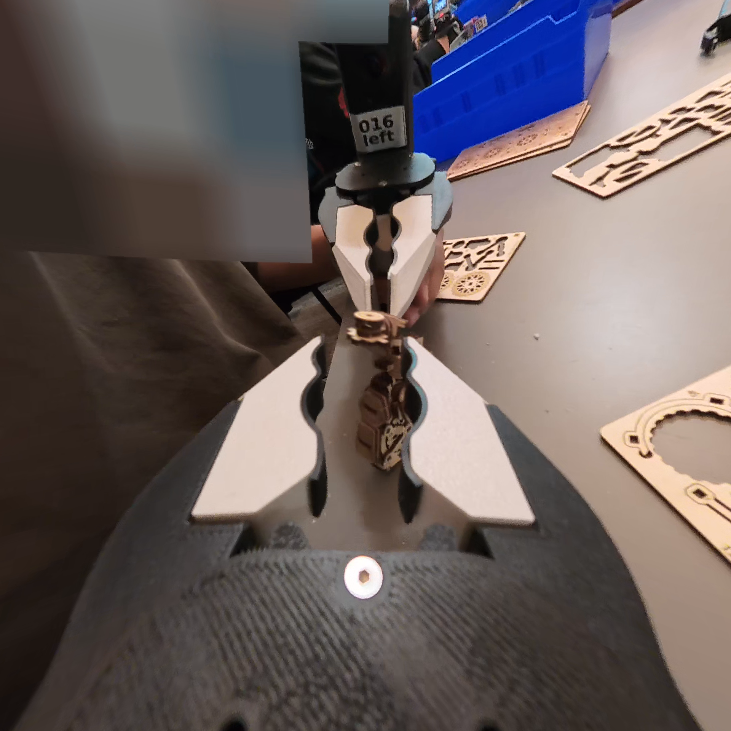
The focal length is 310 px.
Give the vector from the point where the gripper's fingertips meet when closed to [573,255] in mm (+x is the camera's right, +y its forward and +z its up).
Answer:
(162, 86, 71)

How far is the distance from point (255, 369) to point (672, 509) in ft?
0.946

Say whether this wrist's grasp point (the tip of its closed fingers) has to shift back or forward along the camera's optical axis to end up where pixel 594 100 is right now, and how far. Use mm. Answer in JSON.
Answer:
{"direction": "forward", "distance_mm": 230}

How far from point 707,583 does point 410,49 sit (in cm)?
28.4

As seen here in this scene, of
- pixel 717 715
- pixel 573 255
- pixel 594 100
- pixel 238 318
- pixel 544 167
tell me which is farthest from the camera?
pixel 594 100

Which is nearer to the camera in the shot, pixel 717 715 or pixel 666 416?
pixel 717 715

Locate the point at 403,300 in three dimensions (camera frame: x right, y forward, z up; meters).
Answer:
(0.020, 0.163, 0.035)

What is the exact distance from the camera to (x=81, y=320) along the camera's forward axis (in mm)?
205

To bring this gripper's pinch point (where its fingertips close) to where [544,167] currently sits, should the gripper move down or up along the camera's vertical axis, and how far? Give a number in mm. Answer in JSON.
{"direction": "up", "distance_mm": 208}

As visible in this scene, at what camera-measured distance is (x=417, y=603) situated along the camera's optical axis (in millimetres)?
47

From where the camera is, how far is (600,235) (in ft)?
0.778

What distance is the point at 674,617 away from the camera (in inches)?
4.24

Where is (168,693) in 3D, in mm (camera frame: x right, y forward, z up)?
(-25, 39, -42)

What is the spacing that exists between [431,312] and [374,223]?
0.359 ft

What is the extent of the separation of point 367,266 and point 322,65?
106.5 centimetres

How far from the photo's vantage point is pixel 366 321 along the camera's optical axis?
0.454 ft

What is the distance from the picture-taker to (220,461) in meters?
0.074

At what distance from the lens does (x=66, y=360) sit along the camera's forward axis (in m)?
0.189

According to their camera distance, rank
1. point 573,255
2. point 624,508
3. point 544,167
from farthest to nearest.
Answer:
point 544,167 → point 573,255 → point 624,508

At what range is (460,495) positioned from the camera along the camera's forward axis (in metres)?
0.067

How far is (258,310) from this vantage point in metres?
0.328

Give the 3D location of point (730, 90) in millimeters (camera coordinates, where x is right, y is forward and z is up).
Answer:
(313, 263, 236)

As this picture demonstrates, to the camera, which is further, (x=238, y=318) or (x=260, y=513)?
(x=238, y=318)

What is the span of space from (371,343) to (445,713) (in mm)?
117

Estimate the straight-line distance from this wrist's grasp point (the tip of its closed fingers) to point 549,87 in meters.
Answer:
0.467

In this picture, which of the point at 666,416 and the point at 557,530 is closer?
the point at 557,530

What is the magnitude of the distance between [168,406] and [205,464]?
0.191 meters
